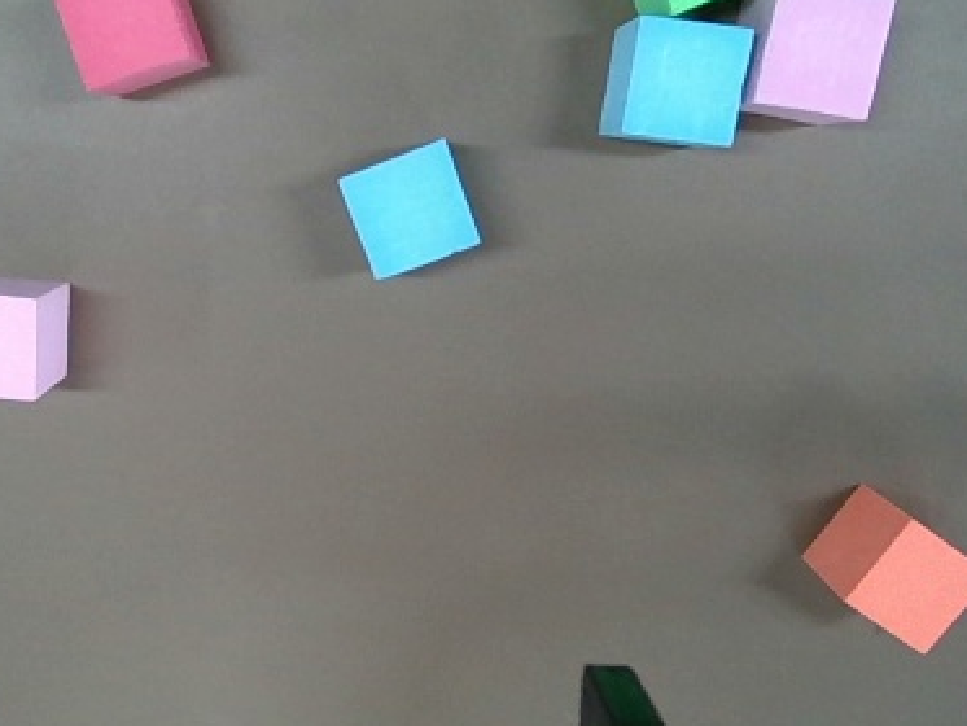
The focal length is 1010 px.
Prompt: For the pink block at pixel [128, 22], the stationary target, which direction must the orange block at pixel [877, 558] be moved horizontally in the image?
1: right
2: left
Response: 2

Prompt: To get to the orange block at pixel [877, 558], must the blue block at pixel [410, 216] move right or left in the picture?
1: left
2: right
Response: 2

Prompt: Is the blue block at pixel [410, 216] wider than 140 mm in width?
1: No
2: Yes
Response: 1

Prompt: Is the width of the orange block at pixel [877, 558] over 90 mm?
1: Yes
2: No
Response: 2

